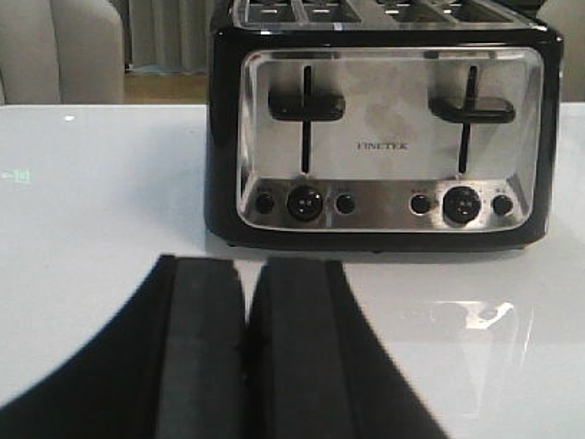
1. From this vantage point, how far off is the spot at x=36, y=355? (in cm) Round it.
Approximately 43 centimeters.
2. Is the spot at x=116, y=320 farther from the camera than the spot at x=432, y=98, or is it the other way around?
It's the spot at x=432, y=98.
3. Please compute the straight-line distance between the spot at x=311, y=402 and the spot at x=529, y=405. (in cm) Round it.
Around 36 centimeters.
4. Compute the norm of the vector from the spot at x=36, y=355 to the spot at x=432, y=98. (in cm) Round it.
~31 centimeters
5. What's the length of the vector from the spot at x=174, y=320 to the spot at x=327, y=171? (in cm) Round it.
Roughly 43 centimeters in a straight line.
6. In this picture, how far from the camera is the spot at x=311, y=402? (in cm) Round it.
Approximately 8 centimeters.
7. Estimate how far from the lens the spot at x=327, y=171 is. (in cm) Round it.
Estimated at 52 centimeters.
